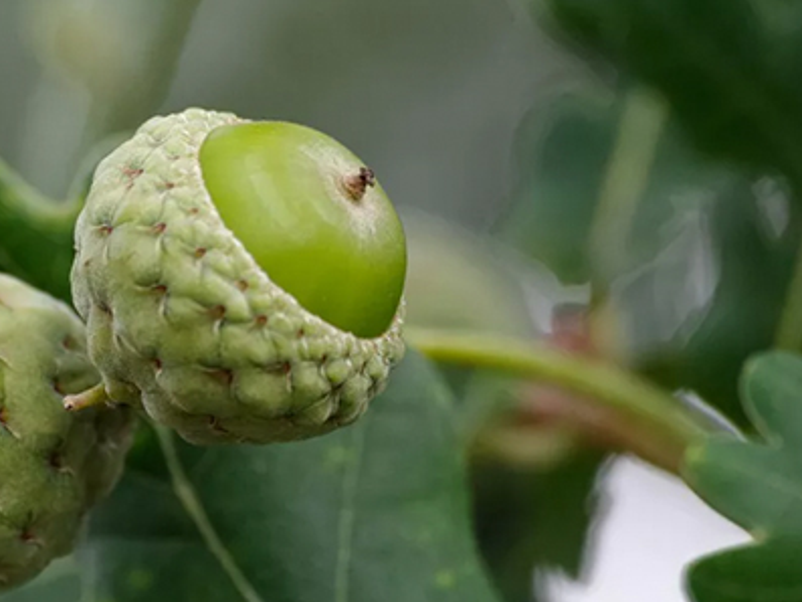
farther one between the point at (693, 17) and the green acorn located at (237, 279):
point at (693, 17)
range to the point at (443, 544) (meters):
0.130
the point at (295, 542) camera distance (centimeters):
13.0
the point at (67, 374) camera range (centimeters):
12.1
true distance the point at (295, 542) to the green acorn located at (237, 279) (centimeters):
2.5
